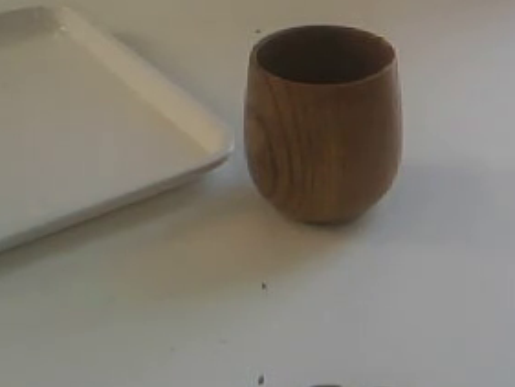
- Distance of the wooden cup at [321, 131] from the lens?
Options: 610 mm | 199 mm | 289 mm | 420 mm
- 420 mm
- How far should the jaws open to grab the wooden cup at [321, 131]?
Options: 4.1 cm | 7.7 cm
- 7.7 cm
